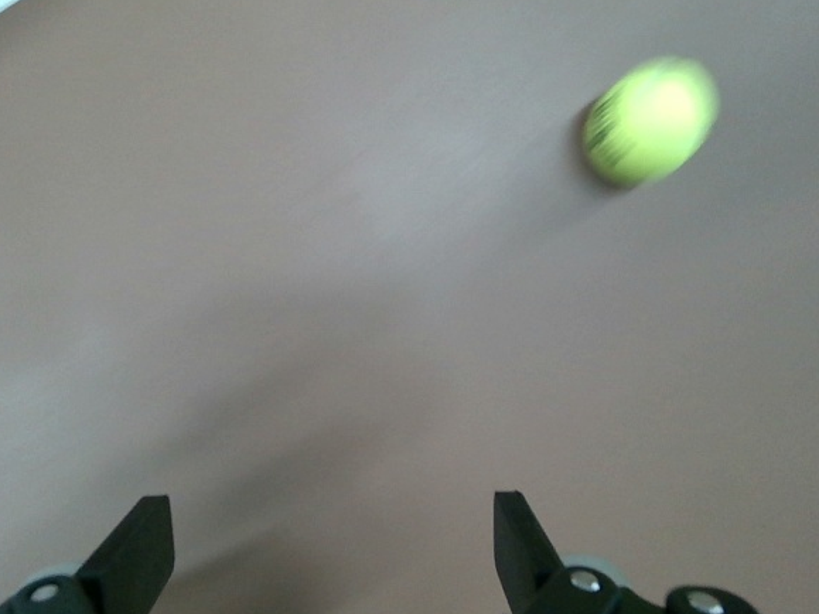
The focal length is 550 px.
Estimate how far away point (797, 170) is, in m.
0.399
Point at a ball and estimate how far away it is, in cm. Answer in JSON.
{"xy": [651, 120], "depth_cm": 33.2}
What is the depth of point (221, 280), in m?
0.384
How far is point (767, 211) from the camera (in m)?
0.401
